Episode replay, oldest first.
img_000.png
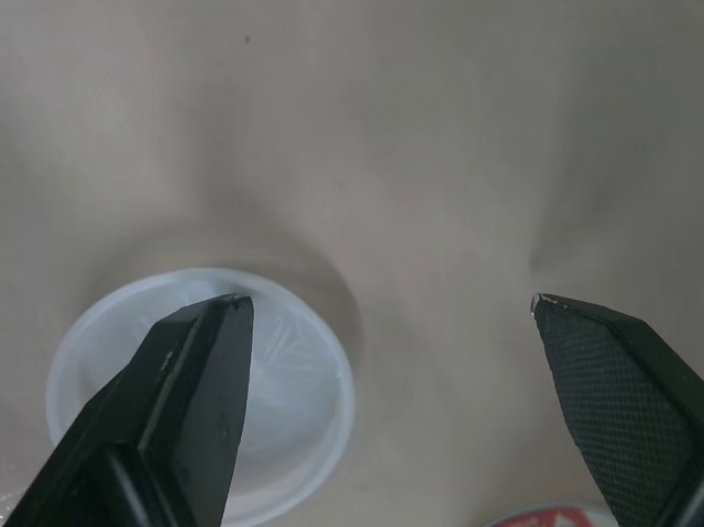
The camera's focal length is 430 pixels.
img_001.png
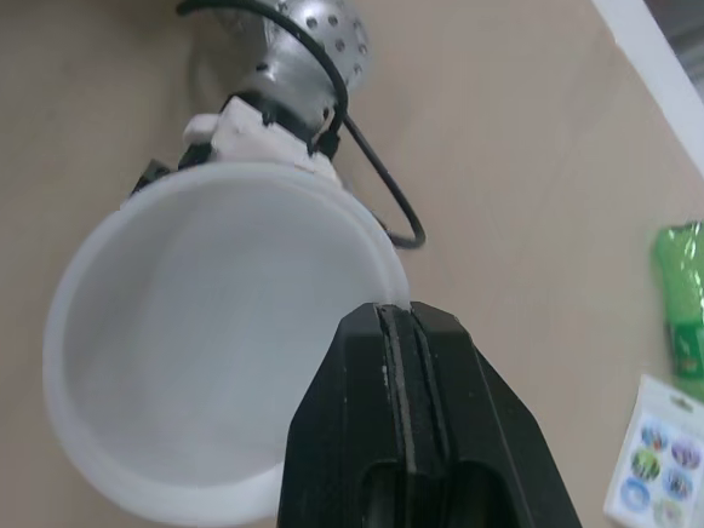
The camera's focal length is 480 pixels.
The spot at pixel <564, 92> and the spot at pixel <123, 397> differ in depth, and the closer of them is the spot at pixel <123, 397>.
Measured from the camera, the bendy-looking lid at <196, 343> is 4 inches away.
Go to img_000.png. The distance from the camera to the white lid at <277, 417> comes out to 4 inches.
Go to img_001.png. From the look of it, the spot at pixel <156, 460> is 4 inches from the camera.
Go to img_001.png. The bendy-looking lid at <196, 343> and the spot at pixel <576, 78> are 20 inches apart.
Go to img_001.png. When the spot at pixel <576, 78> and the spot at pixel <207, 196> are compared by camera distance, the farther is the spot at pixel <576, 78>.
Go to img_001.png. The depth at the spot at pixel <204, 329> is 4 inches.
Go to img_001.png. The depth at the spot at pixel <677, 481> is 17 inches.
